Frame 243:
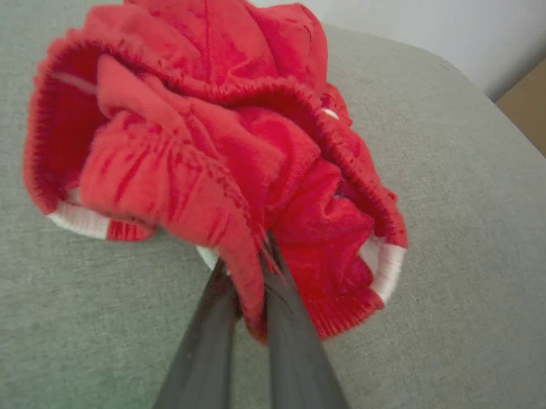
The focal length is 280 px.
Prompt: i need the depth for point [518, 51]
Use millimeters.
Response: 782

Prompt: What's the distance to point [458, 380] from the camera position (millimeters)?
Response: 158

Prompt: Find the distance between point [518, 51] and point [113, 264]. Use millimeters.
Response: 1118

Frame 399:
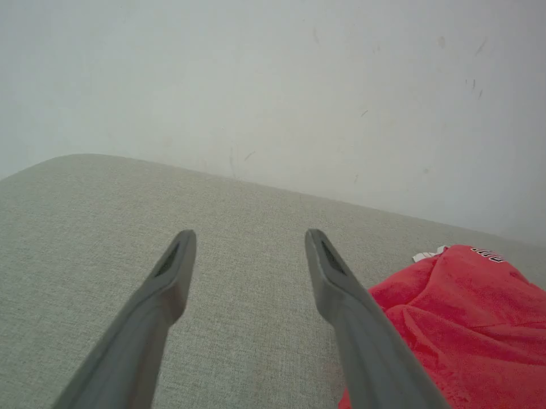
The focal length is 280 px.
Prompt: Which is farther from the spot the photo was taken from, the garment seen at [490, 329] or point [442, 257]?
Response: point [442, 257]

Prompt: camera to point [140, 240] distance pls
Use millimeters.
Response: 277

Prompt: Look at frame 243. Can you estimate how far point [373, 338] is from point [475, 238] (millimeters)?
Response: 130

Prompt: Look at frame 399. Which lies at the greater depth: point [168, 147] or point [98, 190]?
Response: point [168, 147]

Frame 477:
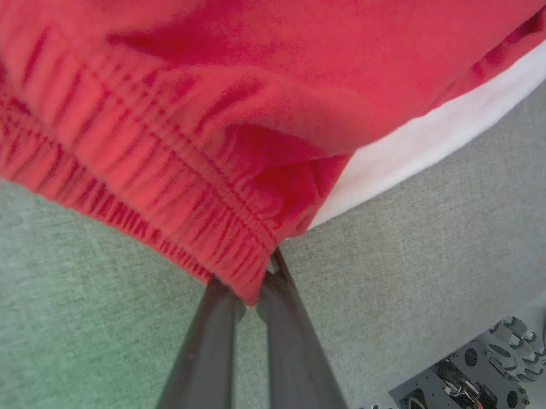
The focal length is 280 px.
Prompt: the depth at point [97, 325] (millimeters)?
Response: 80

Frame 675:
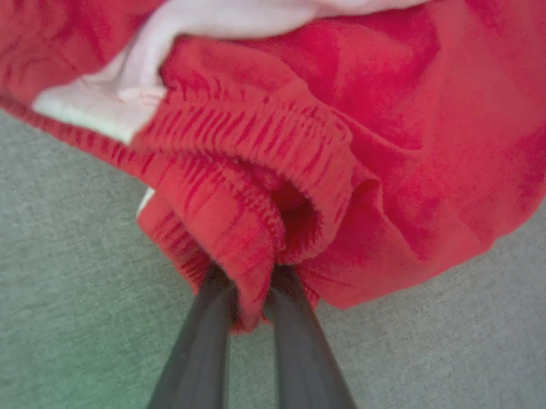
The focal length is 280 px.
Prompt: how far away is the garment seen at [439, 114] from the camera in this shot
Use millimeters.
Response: 109

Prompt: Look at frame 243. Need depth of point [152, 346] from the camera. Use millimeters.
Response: 107

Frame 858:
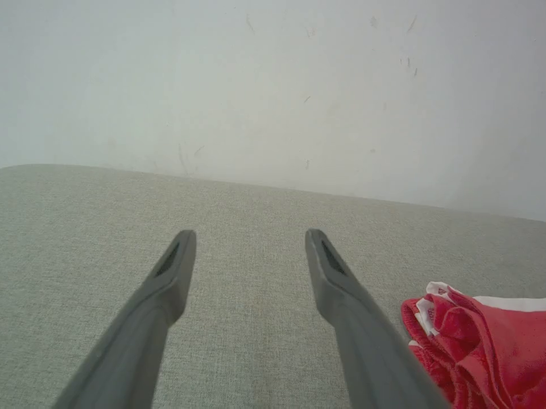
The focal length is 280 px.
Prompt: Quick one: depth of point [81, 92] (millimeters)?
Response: 502

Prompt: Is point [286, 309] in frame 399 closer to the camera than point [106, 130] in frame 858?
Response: Yes

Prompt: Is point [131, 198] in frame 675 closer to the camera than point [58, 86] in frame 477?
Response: No

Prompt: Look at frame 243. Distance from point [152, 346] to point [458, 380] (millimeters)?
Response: 164

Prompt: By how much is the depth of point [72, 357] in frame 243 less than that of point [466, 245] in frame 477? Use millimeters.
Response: 44

